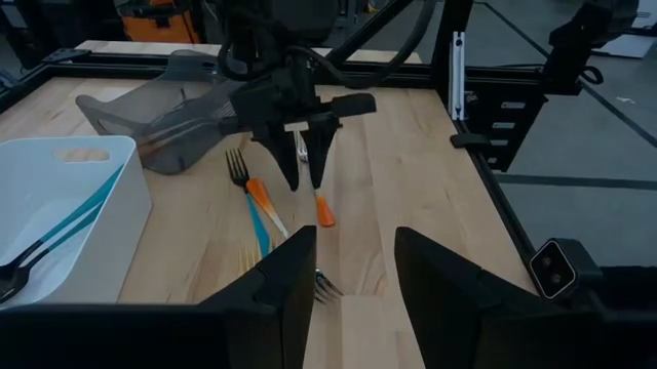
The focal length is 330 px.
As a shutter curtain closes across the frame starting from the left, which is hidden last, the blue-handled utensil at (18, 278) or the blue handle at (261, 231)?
the blue handle
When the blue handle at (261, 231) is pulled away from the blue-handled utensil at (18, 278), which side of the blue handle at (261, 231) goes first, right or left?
right
